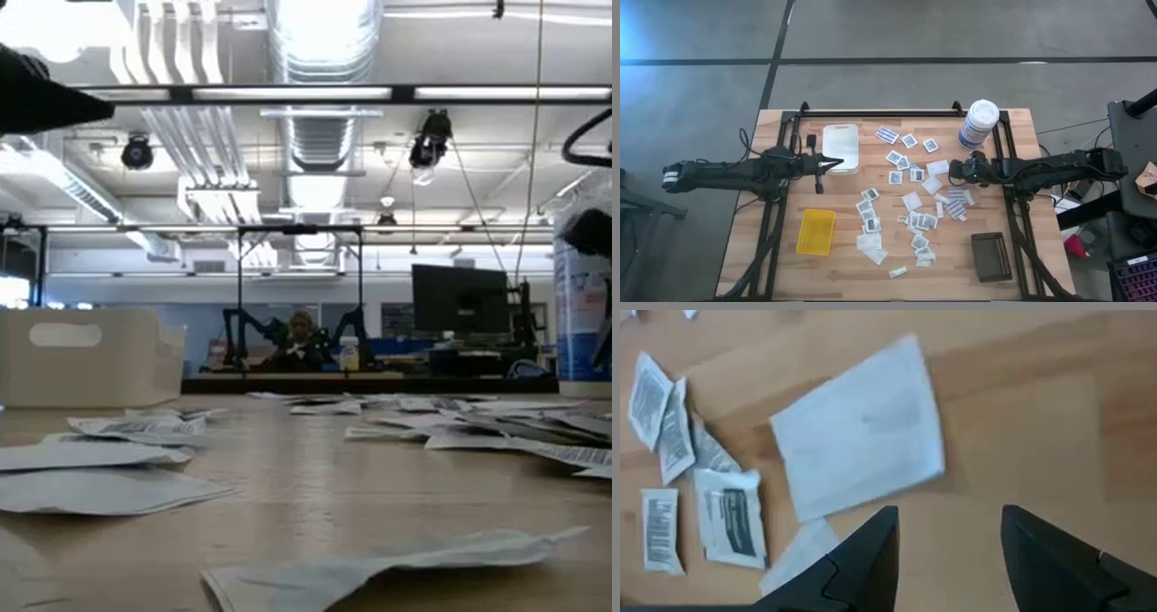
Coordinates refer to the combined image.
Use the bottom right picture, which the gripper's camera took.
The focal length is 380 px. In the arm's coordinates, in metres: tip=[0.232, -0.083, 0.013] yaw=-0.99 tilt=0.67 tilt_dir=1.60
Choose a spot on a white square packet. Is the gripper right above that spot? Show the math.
White square packet: pixel (862, 426)
Where the gripper would land: (985, 518)
Error right in the picture: about -0.051 m
Error up in the picture: about 0.031 m
Picture right, in the arm's axes = (cos(yaw), sin(yaw)) = (cos(-0.99), sin(-0.99)) = (0.549, -0.836)
Picture up, in the arm's axes = (-sin(yaw), cos(yaw)) = (0.836, 0.549)
Move = error right * picture right + error up * picture up = -0.051 * (0.549, -0.836) + 0.031 * (0.836, 0.549) = (-0.002, 0.060) m
New position = tip + move = (0.232, -0.083) + (-0.002, 0.060) = (0.230, -0.023) m
Length of the move = sqrt((-0.002)^2 + 0.060^2) = 0.060 m
Lined up (within 0.02 m)? 0.060 >= 0.02, so no
